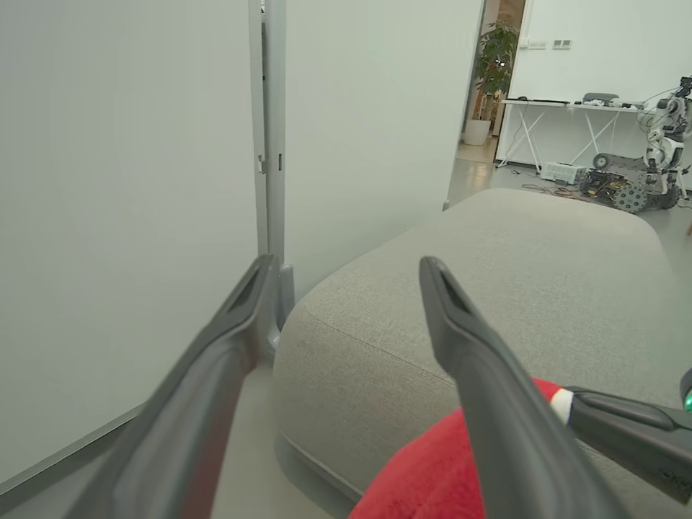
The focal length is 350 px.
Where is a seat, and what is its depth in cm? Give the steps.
Location: (525, 273)
Edges: (271, 386), (672, 273)
Size in pixels = sqrt((672 - 271)^2 + (386 - 273)^2) = 417 px
Physical size ≈ 71.9 cm
Distance = focal length * physical size / size in pixels = 350 * 71.9 / 417 = 60.3 cm
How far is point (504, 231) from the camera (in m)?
0.76
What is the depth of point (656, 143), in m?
2.30
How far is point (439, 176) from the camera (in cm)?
141.4
